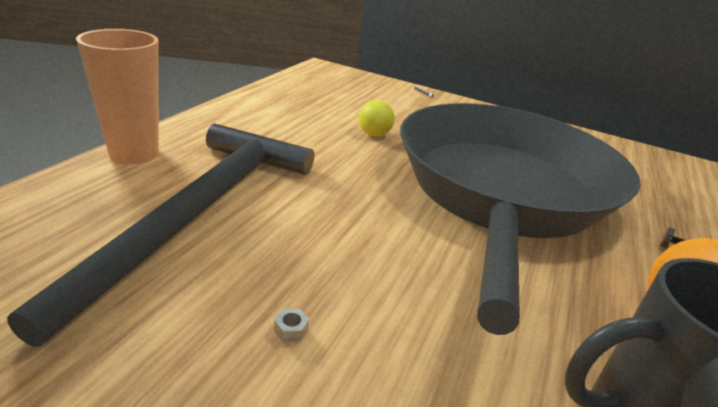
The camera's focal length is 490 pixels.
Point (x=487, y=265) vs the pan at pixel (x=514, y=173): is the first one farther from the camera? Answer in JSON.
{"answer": false}
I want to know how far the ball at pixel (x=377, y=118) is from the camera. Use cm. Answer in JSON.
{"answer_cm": 56.6}
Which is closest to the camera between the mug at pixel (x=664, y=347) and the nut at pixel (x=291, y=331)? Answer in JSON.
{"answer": "mug"}
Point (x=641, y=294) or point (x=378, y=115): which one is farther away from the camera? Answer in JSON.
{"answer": "point (x=378, y=115)"}
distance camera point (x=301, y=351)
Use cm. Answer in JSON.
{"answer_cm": 30.7}
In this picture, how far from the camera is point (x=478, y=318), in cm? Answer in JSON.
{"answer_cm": 26.3}
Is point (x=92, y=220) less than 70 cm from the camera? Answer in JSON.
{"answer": true}
